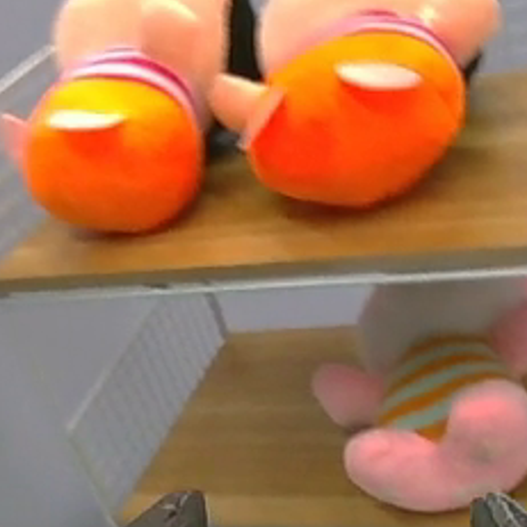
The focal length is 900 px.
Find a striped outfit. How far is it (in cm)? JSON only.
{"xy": [439, 366], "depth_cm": 45.4}
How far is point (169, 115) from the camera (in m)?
0.393
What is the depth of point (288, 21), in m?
0.405
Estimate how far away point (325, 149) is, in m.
0.356
